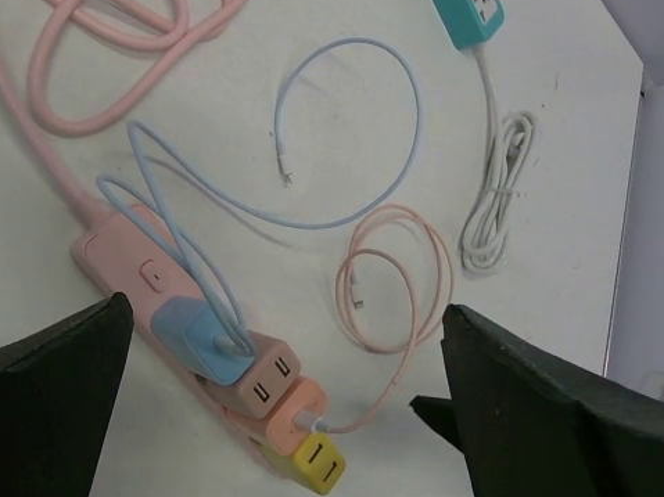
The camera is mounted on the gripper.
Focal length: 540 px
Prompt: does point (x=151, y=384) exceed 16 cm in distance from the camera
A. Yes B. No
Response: A.

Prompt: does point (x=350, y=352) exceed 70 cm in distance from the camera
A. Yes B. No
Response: B.

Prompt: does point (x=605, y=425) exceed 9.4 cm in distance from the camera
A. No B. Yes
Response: A.

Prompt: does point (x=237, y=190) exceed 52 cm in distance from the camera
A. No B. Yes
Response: A.

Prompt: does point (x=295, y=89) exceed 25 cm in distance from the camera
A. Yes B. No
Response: A.

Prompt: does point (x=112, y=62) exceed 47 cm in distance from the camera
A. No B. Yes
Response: A.

